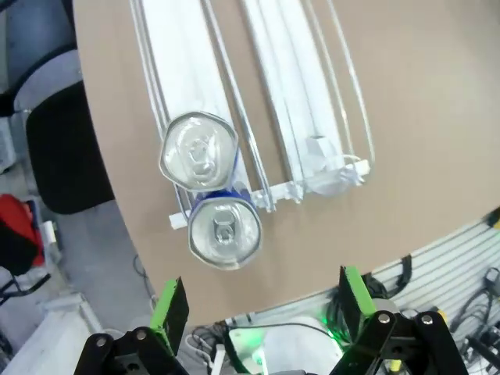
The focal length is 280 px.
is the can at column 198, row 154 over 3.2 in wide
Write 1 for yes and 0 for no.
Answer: 0
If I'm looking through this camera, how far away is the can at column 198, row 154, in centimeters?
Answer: Estimated at 17.3 cm.
